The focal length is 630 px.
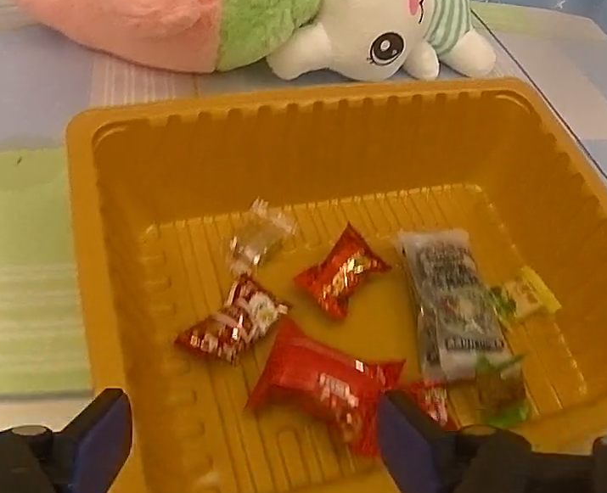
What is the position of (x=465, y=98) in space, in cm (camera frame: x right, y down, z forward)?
(9.6, -8.7, 36.1)

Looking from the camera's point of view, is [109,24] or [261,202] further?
[109,24]

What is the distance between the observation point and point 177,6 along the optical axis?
1.115 feet

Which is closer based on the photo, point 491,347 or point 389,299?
point 491,347

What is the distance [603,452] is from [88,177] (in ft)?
0.798

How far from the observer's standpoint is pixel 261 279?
33.1 centimetres

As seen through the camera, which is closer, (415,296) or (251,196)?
(415,296)

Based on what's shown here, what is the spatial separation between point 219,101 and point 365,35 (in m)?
0.163

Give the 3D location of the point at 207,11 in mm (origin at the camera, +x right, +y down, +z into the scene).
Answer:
(-59, -149, 380)

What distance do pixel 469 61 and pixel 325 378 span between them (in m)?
0.334

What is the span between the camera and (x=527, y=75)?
53.6 centimetres

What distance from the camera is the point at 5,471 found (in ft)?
0.266

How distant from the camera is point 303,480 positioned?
0.869ft

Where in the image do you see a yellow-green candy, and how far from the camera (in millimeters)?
[527,297], 339 millimeters

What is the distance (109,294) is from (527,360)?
0.722 feet

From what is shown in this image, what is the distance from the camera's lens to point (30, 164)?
37.2cm

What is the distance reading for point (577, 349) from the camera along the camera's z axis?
32.9cm

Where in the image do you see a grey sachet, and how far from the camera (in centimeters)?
[451, 305], 31.2 centimeters

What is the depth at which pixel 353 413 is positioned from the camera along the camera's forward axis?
26.5 centimetres
